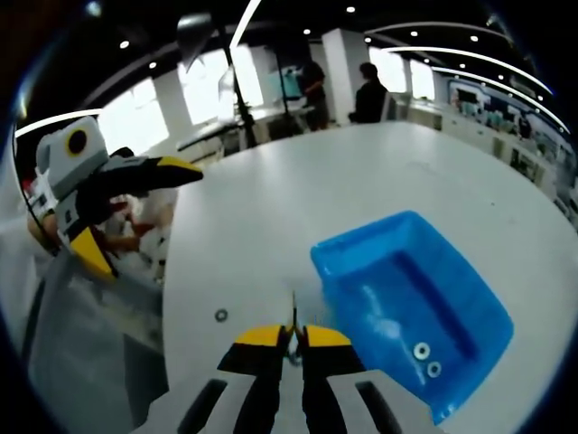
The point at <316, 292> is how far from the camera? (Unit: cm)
It's roughly 18.7 centimeters from the lens.
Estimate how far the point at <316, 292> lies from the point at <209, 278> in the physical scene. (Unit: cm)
I'd say 13.4 centimeters.
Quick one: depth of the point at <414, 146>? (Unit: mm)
Roughly 484 millimeters from the viewpoint.
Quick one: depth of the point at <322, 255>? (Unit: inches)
The point at <322, 255> sits about 6.2 inches away.
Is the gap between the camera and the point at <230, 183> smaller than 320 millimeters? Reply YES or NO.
NO
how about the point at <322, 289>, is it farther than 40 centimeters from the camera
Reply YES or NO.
NO
